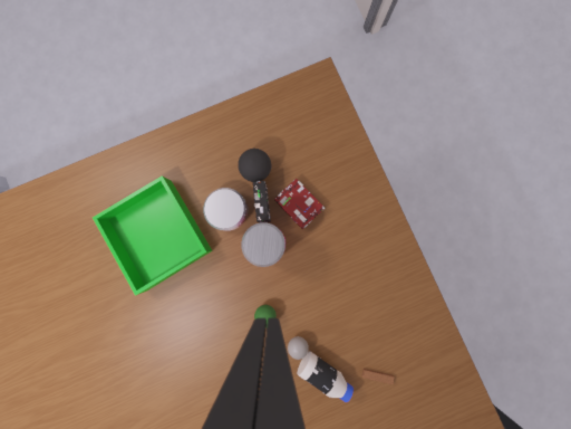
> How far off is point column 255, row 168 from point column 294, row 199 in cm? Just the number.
10.1
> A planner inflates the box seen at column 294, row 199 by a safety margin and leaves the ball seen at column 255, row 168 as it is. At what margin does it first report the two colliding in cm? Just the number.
4.2
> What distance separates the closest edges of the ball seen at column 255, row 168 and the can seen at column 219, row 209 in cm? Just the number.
2.9
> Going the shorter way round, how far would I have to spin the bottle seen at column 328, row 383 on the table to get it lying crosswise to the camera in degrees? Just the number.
34
